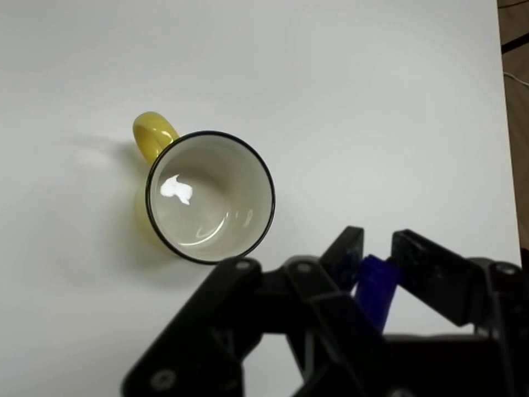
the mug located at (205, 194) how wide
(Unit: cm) 9.4 centimeters.
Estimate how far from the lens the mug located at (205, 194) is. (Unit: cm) 37.1 centimeters.
